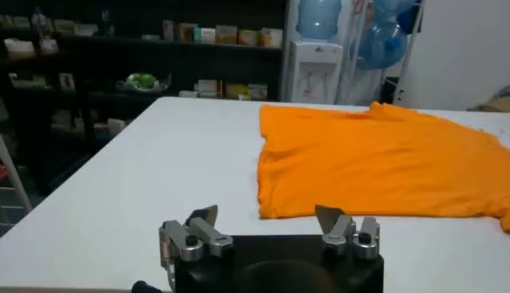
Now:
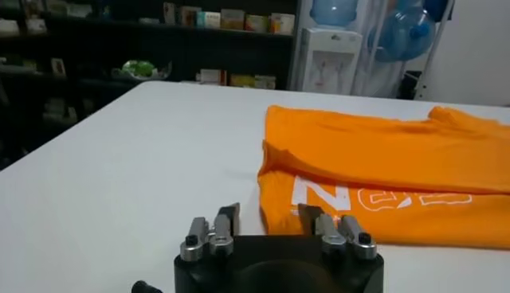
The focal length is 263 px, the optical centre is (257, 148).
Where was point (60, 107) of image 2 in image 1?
[67, 117]
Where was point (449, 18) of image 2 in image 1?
[418, 31]
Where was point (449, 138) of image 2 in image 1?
[390, 135]
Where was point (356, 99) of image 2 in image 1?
[328, 107]
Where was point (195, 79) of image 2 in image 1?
[193, 89]
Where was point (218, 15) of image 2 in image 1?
[213, 31]
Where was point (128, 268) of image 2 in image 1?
[178, 210]
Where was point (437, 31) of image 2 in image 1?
[408, 42]
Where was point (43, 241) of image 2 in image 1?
[127, 199]
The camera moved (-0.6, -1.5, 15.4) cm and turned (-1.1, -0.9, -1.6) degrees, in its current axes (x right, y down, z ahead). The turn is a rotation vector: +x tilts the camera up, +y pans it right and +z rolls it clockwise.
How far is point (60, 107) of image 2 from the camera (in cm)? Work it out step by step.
Same point in image 1: (67, 117)
Lens distortion: small
Corrected for the turn = (67, 117) rotated by (1.1, 0.9, 1.6) degrees = (74, 107)
Shift in x = 74 - 60 = 14 px
Pixels from centre = 74 - 257 = -183 px
Depth = (focal length * move right - pixels from centre * move ahead) / shift = (263 * (-0.6) - (-183) * 15.4) / 14 = (-157.8 - (-2818.2)) / 14 = 2660.4 / 14 = 190.0 cm
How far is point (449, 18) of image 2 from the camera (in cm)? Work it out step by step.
Same point in image 1: (418, 31)
Lens distortion: small
Corrected for the turn = (418, 31) rotated by (1.1, 0.9, 1.6) degrees = (429, 28)
Shift in x = 429 - 449 = -20 px
Pixels from centre = 429 - 257 = 172 px
Depth = (focal length * move right - pixels from centre * move ahead) / shift = (263 * (-0.6) - 172 * 15.4) / (-20) = (-157.8 - 2648.8) / (-20) = -2806.6 / (-20) = 140.3 cm
